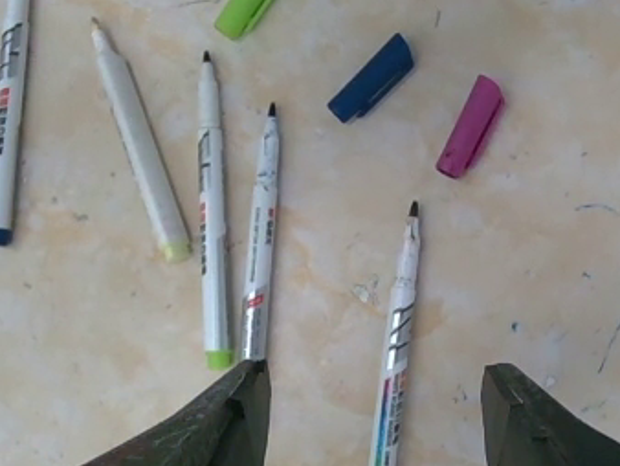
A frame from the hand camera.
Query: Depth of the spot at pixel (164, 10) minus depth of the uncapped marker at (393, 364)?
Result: 4.8 centimetres
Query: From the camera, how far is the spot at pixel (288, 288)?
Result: 30.3 centimetres
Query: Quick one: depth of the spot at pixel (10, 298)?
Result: 32.7 centimetres
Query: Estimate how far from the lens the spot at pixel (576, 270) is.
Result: 28.0 centimetres
